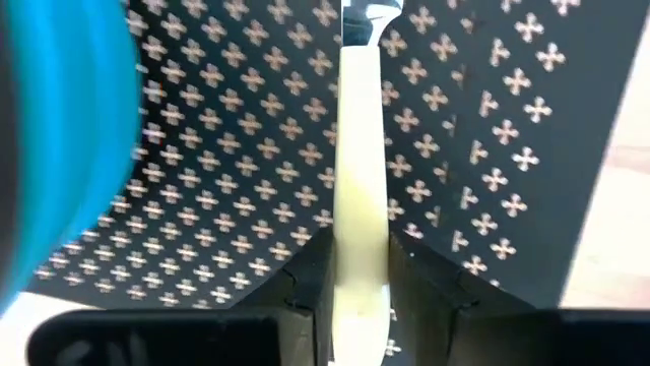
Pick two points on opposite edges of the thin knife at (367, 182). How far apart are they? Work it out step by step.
True size ≈ 1.6 cm
Edges: (336, 181), (385, 183)
Apparent size = sqrt((385 - 336)^2 + (183 - 181)^2) = 49 px
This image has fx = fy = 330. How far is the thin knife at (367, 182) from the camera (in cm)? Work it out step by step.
Depth = focal length * true size / apparent size = 330 * 1.6 / 49 = 10.8 cm
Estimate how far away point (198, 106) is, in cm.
12.6
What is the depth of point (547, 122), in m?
0.105
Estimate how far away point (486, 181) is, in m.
0.112
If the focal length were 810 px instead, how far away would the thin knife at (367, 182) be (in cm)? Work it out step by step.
Depth = focal length * true size / apparent size = 810 * 1.6 / 49 = 26.4 cm
